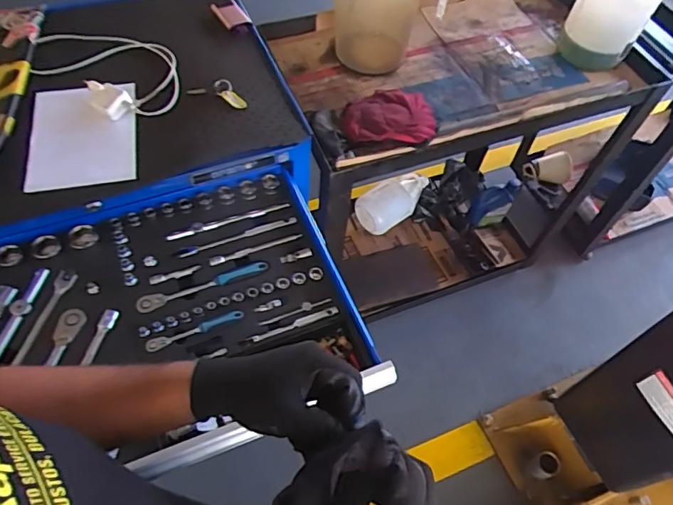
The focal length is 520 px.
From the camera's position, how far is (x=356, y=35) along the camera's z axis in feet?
3.747

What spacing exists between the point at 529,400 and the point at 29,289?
1461mm

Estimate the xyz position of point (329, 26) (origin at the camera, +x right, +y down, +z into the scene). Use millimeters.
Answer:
(-16, -544, 1245)

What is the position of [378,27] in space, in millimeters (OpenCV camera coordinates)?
(91, -486, 1114)

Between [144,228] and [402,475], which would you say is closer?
[402,475]

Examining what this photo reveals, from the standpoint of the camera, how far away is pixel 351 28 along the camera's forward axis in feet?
3.713

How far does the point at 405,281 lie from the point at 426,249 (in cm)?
17.1

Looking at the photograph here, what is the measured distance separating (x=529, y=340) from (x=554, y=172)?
67.9 centimetres

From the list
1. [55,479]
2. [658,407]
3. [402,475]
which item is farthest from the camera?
[658,407]

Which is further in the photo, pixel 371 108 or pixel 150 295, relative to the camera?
pixel 371 108

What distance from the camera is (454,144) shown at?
40.30 inches

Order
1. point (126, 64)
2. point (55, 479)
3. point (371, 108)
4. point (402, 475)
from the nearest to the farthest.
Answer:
point (55, 479) → point (402, 475) → point (126, 64) → point (371, 108)

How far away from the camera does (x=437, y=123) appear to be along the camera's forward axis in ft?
3.484

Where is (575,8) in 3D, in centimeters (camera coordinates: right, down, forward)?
(56.5, -57.5, 122.0)

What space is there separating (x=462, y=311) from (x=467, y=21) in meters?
0.922

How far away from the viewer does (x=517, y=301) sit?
183.5 cm

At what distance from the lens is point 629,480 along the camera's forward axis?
30.56 inches

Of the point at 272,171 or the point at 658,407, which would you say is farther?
the point at 272,171

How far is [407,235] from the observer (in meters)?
1.897

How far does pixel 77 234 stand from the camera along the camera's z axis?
80.3cm

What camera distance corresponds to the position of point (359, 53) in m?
1.188

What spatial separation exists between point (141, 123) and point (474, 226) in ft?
4.384

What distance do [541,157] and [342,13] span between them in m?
1.248
